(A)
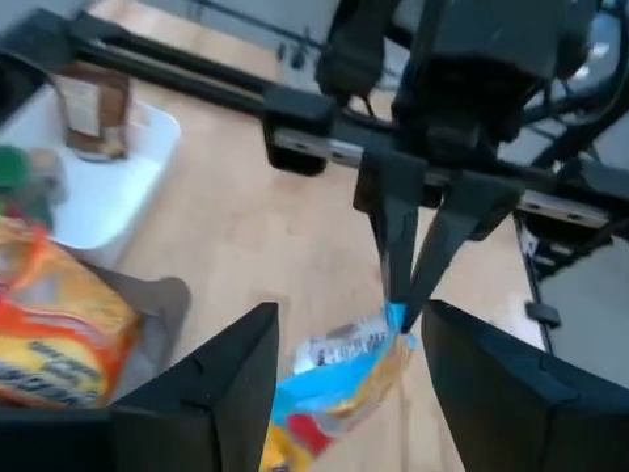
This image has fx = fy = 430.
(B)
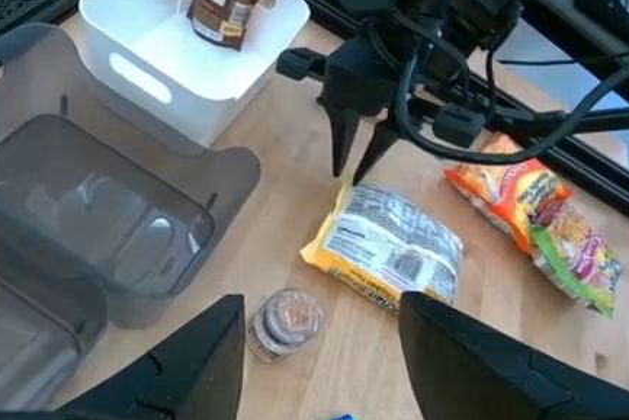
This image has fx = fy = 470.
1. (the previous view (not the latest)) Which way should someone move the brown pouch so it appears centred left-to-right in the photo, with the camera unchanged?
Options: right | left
right
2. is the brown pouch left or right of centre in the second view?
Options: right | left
left
